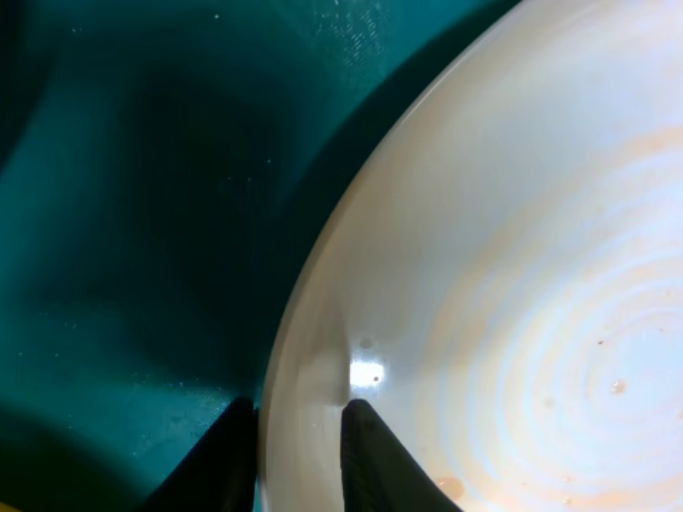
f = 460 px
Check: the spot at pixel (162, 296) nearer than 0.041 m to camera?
no
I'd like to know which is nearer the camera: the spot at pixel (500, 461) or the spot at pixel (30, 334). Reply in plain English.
Looking at the spot at pixel (500, 461) and the spot at pixel (30, 334), what sits nearer the lens is the spot at pixel (30, 334).
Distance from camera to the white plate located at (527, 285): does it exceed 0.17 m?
no
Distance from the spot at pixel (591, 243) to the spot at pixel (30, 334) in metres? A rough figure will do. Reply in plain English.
The vector from the spot at pixel (30, 334) to the spot at pixel (591, 243) has a length of 0.12 m.
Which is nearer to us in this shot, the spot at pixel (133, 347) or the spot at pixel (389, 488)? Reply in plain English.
Between the spot at pixel (133, 347) and the spot at pixel (389, 488), the one closer to the camera is the spot at pixel (389, 488).
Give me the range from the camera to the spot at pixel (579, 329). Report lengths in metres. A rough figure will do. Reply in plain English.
The camera is separated from the spot at pixel (579, 329) by 0.11 m.
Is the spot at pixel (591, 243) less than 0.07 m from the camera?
no
